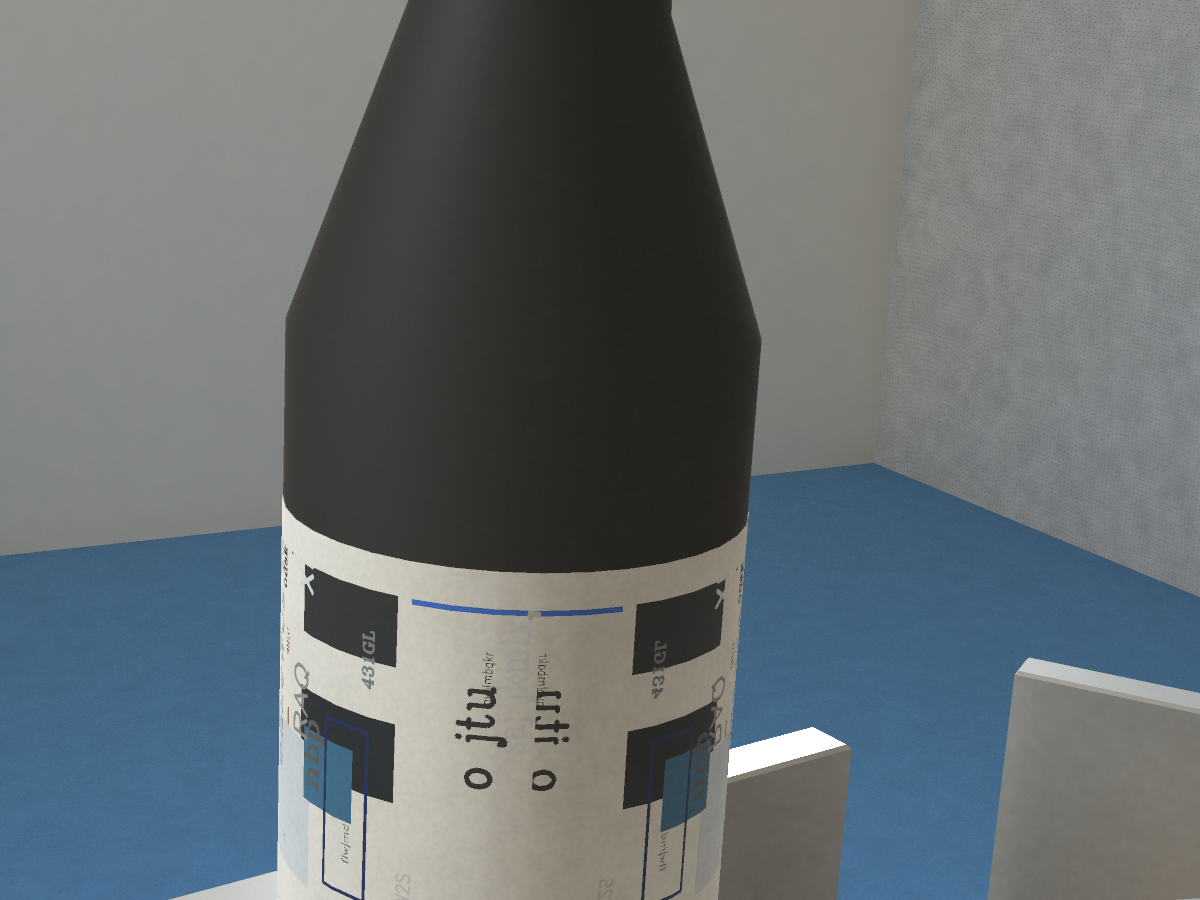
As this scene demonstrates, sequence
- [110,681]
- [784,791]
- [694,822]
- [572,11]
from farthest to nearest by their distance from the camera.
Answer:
[110,681] → [784,791] → [694,822] → [572,11]

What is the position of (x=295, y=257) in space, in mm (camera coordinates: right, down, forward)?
(-620, -392, 3818)

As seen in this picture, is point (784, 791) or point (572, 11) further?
point (784, 791)

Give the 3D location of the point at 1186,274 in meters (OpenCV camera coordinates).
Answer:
(1.189, -0.356, 3.798)

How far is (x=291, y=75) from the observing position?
12.196 feet

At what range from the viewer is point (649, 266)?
21.4 centimetres

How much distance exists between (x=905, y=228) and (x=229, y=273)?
1694 millimetres

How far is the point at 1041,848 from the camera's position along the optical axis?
52.2 centimetres

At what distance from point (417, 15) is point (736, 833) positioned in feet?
0.88

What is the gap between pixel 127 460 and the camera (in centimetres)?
374.7

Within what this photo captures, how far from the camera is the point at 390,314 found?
8.38 inches

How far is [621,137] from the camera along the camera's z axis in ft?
0.70

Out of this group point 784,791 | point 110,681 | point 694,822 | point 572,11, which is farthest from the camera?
point 110,681

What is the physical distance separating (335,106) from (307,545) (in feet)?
11.99

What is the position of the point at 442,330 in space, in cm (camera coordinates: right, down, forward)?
(-1.8, -1.3, 21.0)

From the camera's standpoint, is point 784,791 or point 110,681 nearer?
point 784,791

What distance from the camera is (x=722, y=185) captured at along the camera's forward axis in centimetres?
429.3

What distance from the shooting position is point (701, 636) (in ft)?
0.75

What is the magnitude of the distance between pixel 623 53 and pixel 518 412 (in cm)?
4.3

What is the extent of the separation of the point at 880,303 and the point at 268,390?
1.58 meters

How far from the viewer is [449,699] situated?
0.22m

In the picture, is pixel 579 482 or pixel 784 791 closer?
pixel 579 482

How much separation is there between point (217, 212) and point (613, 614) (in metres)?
3.61
